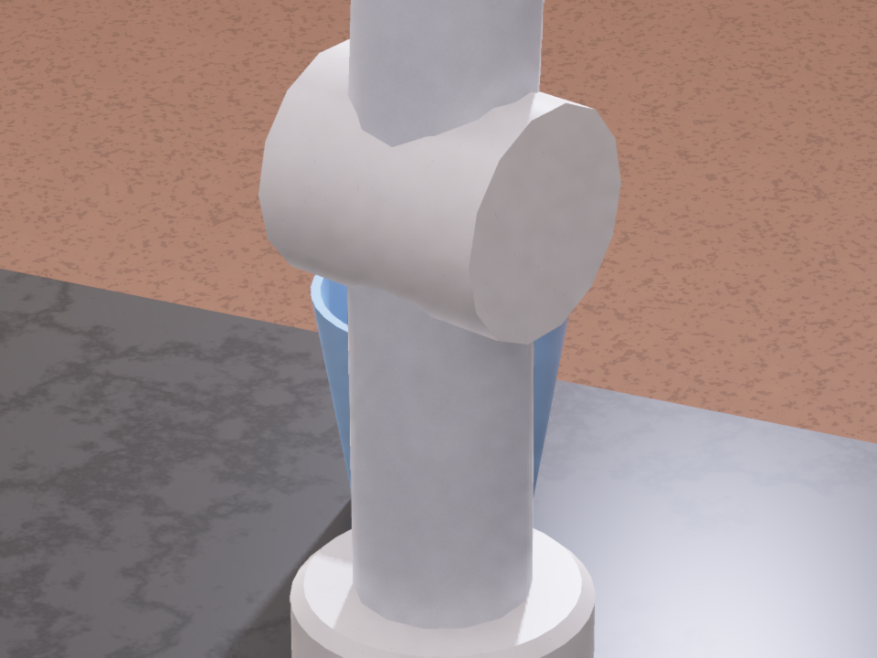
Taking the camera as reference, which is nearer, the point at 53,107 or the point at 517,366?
the point at 517,366

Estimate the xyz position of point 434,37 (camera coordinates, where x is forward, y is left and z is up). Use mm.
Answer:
(946, 1, 77)

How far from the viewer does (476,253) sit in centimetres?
94.8

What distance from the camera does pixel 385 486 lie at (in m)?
1.012

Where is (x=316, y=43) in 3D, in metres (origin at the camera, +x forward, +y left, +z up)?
(3.742, 0.127, 0.298)

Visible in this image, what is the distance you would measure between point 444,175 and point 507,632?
149 mm

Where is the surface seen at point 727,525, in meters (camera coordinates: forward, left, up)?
(1.147, -0.093, -0.063)

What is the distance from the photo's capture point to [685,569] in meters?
1.123

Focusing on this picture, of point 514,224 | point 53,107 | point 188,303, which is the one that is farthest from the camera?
point 53,107

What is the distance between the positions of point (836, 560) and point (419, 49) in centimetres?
26.5

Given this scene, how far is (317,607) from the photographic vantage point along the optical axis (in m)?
1.038

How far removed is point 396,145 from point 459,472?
10.0 cm

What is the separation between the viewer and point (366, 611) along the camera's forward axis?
103.6 cm

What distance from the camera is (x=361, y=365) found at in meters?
1.002

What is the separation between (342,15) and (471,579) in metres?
2.817

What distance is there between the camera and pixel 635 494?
1.164 meters

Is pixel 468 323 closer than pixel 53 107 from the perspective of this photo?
Yes

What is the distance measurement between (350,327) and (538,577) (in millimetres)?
102

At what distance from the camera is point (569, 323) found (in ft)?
10.417

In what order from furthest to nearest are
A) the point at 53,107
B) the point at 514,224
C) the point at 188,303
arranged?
the point at 53,107 > the point at 188,303 > the point at 514,224

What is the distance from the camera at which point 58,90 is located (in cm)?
363.8

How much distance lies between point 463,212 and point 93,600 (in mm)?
229
